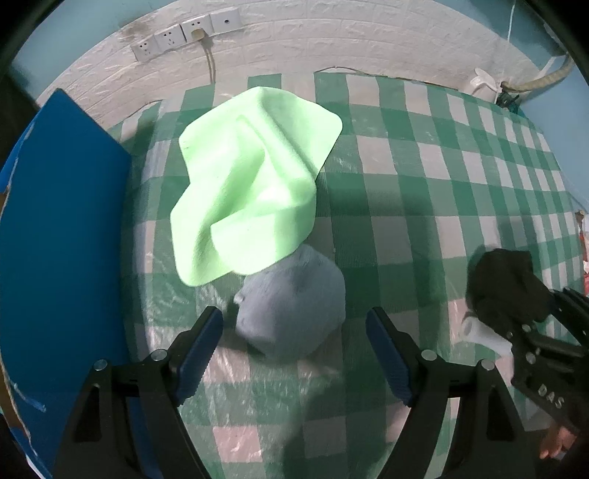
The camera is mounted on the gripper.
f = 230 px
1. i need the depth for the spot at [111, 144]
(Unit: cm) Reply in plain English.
From where the picture was taken, the spot at [111, 144] is about 12.9 cm away.
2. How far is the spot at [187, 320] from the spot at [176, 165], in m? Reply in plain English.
The estimated distance from the spot at [176, 165] to the spot at [187, 320] is 0.108 m.
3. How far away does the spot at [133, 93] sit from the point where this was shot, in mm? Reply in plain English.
Seen from the camera, the spot at [133, 93] lies at a depth of 494 mm.
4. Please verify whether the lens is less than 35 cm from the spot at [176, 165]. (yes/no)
yes
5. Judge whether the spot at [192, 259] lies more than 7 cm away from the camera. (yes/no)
yes
